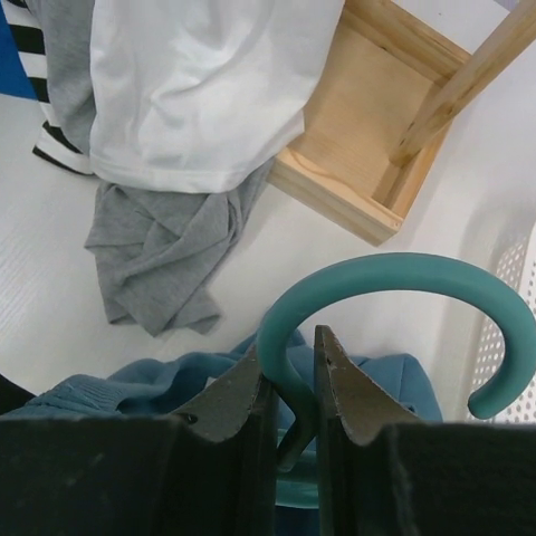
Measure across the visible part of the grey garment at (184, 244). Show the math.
Real span ≈ 12.0 cm
Edges: (177, 193), (196, 330)
Span in pixels = √((196 - 177)² + (330 - 193)²) = 138 px
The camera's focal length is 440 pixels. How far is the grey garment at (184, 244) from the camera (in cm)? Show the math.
Distance from the camera = focal length × real span / span in pixels = 440 × 12.0 / 138 = 38.3 cm
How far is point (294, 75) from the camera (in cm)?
36.0
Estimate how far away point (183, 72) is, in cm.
33.2
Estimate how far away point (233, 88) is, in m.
0.35
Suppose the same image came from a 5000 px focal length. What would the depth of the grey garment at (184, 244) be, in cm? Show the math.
Distance from the camera = focal length × real span / span in pixels = 5000 × 12.0 / 138 = 434.8 cm
